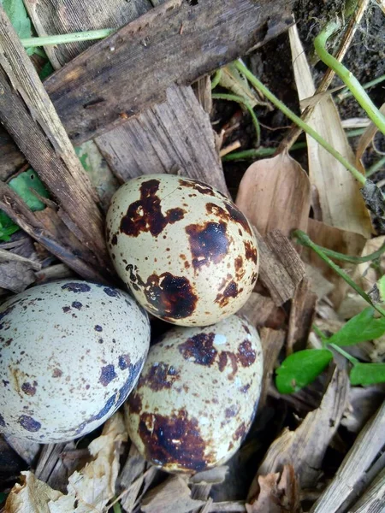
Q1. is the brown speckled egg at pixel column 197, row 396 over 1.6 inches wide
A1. no

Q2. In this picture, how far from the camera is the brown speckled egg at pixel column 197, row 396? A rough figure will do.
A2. 5 inches.

